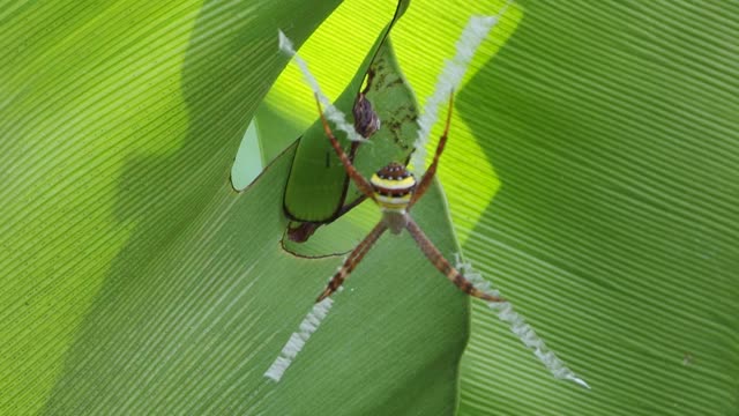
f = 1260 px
<question>How far off is the spider at 396,212 from whoever took this picture? Report lengths in cm. Just the number.</question>
<answer>21.3</answer>
<question>the point at 725,147 further than 10 cm from cam</question>
<answer>Yes.</answer>
<question>please estimate depth for the point at 519,225
Report lengths in cm. Just the number.</question>
<answer>23.7</answer>
<question>Camera-to-point at 462,143 range? Report lengths in cm. Just the number.</question>
<answer>23.1</answer>
<question>Say the depth of the point at 443,357. Report lengths in cm. Just the number.</question>
<answer>21.8</answer>
<question>how far the spider at 396,212 from the point at 462,143
Report lengths in cm. Just the number.</question>
<answer>2.6</answer>
<question>Distance from the point at 725,147 to the point at 443,357? Report lengths in cm. Just the number.</question>
<answer>6.4</answer>
